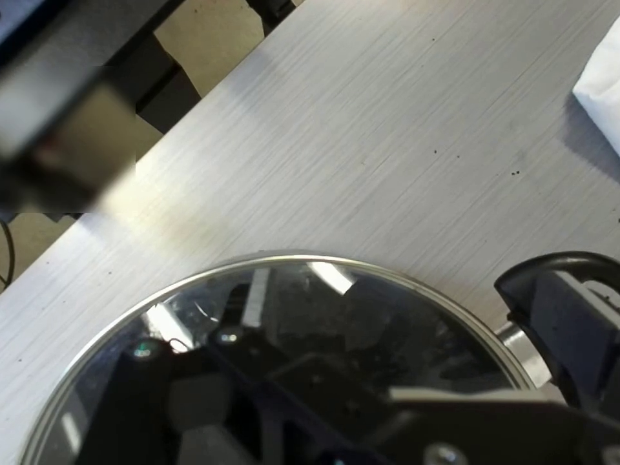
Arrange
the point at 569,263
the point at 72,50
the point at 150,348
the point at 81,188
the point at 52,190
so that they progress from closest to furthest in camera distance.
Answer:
the point at 150,348, the point at 569,263, the point at 72,50, the point at 52,190, the point at 81,188

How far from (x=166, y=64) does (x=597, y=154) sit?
454 millimetres

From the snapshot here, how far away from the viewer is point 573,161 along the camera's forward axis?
1.089 ft

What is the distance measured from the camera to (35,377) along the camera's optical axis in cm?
31.1

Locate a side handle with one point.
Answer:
(566,262)

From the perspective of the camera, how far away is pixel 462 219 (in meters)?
0.328

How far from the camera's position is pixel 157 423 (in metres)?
0.088

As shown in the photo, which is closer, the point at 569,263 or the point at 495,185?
the point at 569,263

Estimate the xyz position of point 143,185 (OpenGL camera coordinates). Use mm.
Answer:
(-110, 31, -313)

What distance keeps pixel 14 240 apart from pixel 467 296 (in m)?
1.225

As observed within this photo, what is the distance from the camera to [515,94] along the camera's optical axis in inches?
12.92

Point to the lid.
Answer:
(380, 322)

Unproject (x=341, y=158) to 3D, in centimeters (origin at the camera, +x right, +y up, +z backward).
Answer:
(2.2, 5.0, -32.2)

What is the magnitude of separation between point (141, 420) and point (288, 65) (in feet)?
0.893

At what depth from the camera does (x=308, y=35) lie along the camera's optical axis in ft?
1.041

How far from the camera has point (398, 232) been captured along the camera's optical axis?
1.070 ft

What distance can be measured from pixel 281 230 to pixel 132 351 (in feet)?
0.712

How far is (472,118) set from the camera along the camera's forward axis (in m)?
0.327

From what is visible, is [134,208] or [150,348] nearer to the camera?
[150,348]
